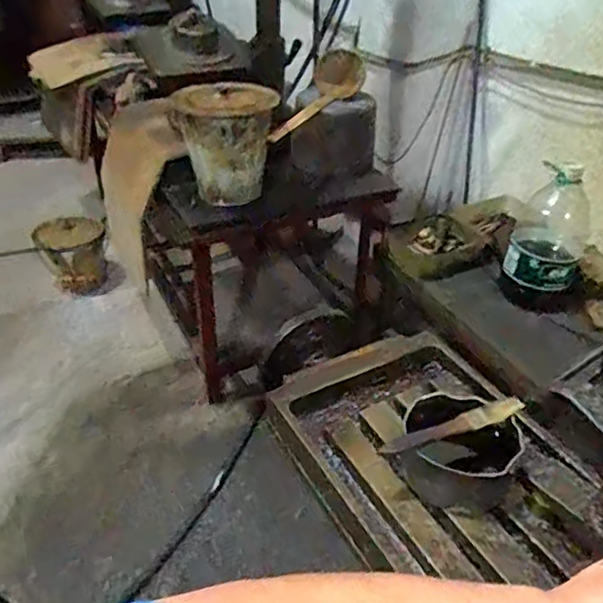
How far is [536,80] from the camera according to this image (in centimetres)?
189.9

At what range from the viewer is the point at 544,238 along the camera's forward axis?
4.887ft

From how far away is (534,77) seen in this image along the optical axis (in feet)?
6.195

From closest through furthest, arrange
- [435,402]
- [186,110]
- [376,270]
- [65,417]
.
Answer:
1. [435,402]
2. [186,110]
3. [65,417]
4. [376,270]

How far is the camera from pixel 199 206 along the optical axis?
1447 millimetres

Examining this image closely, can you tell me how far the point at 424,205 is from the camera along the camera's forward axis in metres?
2.336

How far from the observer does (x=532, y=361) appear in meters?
1.488

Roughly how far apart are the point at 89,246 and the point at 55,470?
84.0 centimetres

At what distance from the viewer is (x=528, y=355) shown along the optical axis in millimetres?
1500

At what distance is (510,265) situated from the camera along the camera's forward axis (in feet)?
4.794

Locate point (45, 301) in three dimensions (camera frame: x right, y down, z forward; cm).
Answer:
(-98.6, 0.1, 222.2)

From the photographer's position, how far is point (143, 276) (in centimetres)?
215.3

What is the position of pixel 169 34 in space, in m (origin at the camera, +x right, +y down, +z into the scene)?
(-0.346, -0.701, 1.516)

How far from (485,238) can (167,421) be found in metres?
1.067

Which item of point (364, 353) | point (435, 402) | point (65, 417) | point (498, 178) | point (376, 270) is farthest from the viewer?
point (498, 178)

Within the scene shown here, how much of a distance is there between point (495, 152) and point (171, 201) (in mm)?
1204

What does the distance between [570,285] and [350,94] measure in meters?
0.772

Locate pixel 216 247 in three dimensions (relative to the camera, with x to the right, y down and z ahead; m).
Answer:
(-0.307, -0.196, 2.104)

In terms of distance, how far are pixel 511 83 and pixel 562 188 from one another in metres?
0.720

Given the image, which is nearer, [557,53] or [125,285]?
[557,53]

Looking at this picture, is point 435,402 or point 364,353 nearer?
point 435,402

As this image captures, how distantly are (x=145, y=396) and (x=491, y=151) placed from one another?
1.497 m

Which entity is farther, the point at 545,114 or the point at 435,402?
the point at 545,114
